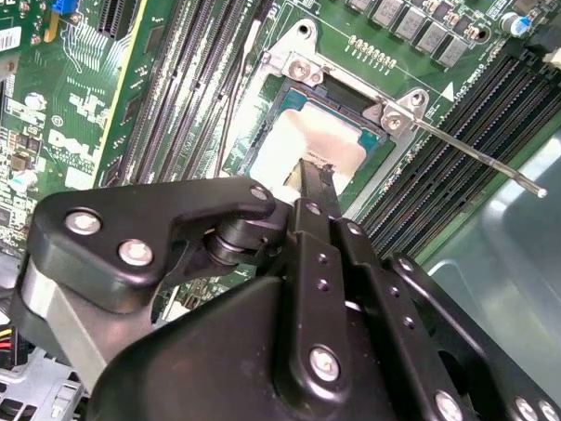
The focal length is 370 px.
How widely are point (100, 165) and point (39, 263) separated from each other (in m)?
0.09

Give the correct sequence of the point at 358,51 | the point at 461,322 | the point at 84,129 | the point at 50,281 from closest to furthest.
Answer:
the point at 50,281, the point at 461,322, the point at 358,51, the point at 84,129

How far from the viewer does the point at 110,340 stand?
0.207 feet

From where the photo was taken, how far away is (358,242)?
0.388 feet

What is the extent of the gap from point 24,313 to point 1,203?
6.30 inches

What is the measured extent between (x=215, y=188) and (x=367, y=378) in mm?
62

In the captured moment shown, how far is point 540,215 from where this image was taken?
6.20 inches

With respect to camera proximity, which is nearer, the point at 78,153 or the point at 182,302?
the point at 78,153

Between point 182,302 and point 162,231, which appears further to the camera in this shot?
point 182,302

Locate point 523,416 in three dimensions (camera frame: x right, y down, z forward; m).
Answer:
(0.052, 0.044, 0.078)

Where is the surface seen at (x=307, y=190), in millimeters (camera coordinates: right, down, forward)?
(10, -8, 138)

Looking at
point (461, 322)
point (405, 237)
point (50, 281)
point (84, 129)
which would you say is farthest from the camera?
point (405, 237)

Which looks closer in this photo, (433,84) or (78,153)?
(433,84)

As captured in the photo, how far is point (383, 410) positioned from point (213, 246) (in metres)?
0.06

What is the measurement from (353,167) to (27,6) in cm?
13.4

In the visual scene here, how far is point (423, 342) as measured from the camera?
3.14 inches

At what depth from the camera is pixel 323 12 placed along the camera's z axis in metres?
0.14

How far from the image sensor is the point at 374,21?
0.449 feet

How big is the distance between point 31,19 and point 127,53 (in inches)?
1.49

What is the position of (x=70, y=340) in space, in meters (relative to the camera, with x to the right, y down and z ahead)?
(-0.038, 0.023, 0.066)

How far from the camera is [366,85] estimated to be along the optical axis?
0.15m

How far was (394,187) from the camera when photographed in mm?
181

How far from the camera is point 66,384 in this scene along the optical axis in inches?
9.41
